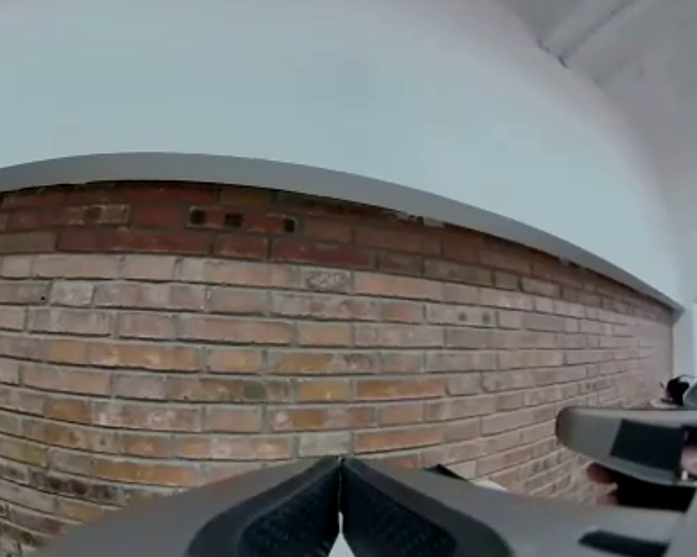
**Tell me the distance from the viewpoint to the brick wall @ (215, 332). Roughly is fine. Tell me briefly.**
48cm or so.

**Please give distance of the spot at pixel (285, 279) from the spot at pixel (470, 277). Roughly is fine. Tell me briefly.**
Straight line: 49cm.

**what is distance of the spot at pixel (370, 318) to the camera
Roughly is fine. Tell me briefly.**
Around 59cm.

